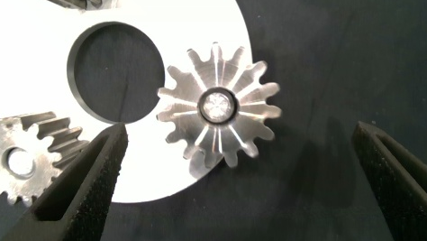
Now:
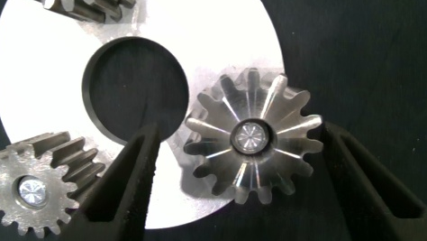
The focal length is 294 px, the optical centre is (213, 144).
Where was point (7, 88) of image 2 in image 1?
out of view
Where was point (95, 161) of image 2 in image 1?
[79, 138]
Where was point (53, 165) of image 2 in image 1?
[39, 137]
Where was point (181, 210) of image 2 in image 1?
[161, 184]
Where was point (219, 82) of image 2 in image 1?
[186, 56]
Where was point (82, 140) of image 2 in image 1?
[67, 119]
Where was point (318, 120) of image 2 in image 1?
[275, 88]
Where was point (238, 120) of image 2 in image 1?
[204, 89]
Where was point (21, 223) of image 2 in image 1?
[10, 193]
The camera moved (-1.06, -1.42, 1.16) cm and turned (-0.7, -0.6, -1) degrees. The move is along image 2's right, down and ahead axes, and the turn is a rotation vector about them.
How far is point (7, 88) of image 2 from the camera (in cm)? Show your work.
In image 1: out of view, so can't triangulate
Estimated depth ≈ 13.6 cm
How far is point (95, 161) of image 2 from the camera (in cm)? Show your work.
In image 1: (79, 138)
Lens distortion: small
Without the rotation = (79, 138) rotated by (0.7, 0.6, 1) degrees = (83, 132)
Parallax in y = 132 - 161 = -29 px
Pixels from centre = 132 - 144 = -12 px
Depth = (focal length × move down - pixels from centre × move ahead) / parallax = (294 × (-1.42) - (-12) × 1.16) / (-29) = (-417.48 - (-13.92)) / (-29) = -403.56 / (-29) = 13.9 cm
